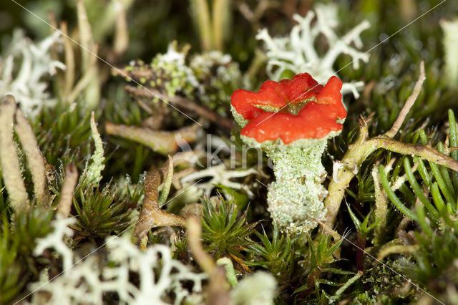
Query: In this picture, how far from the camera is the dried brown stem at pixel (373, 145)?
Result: 1.4 inches
